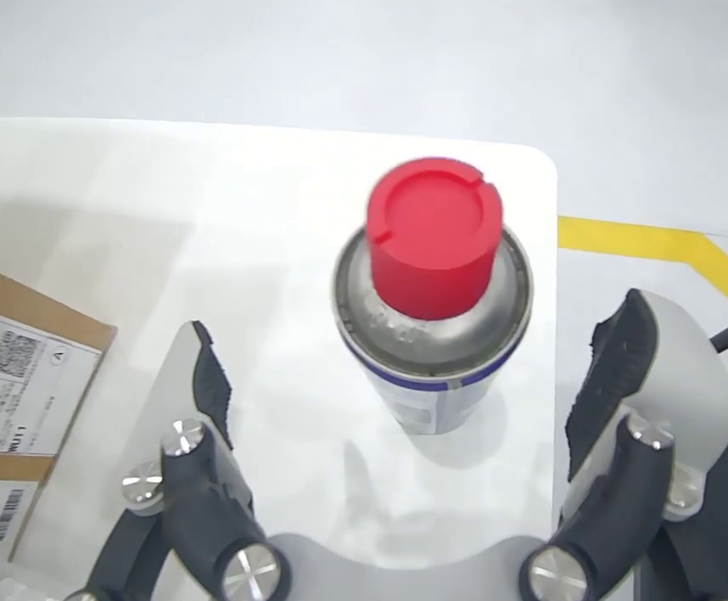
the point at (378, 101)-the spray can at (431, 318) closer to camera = spray can at (431, 318)
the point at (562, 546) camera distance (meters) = 0.06
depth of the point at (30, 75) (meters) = 1.71
